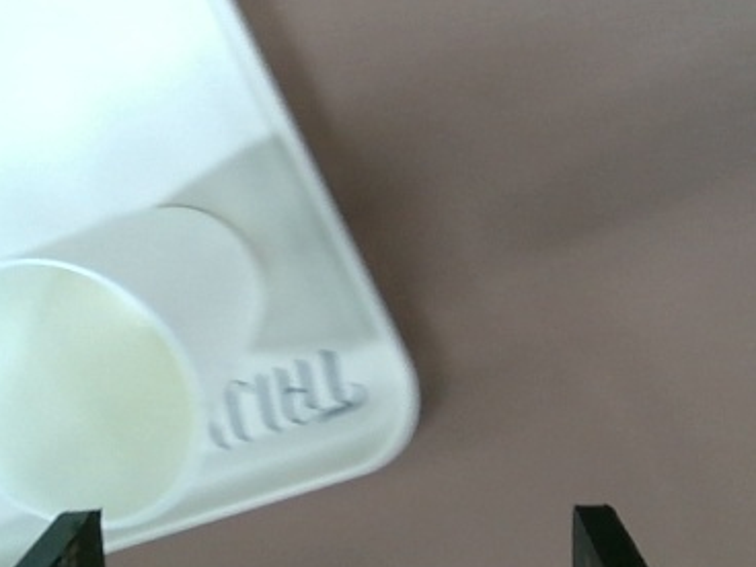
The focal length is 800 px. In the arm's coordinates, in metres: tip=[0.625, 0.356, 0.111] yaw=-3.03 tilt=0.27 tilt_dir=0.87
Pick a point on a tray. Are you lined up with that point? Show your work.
Tray: at (40, 46)
Going straight down, the gripper lands at: (418, 313)
Offset right in the picture: about -0.122 m
Offset up in the picture: about 0.088 m
Picture right, in the arm's axes = (cos(yaw), sin(yaw)) = (cos(-3.03), sin(-3.03)) = (-0.994, -0.111)
Picture up, in the arm's axes = (-sin(yaw), cos(yaw)) = (0.111, -0.994)
Move = offset right * picture right + offset up * picture up = -0.122 * (-0.994, -0.111) + 0.088 * (0.111, -0.994) = (0.131, -0.074) m
Goal = tip + move = (0.625, 0.356) + (0.131, -0.074) = (0.756, 0.282) m
Length of the move = sqrt(0.131^2 + (-0.074)^2) = 0.150 m
Lined up (within 0.02 m)? 0.150 >= 0.02, so no
